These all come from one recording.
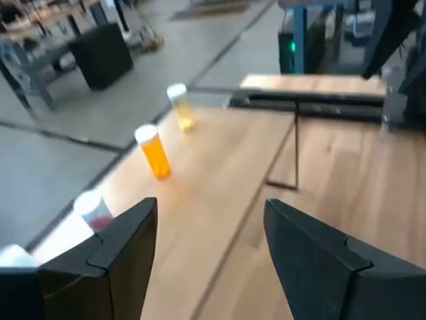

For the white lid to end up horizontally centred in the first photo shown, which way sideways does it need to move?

Right

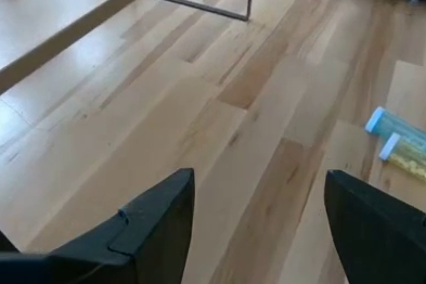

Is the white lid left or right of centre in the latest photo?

Right

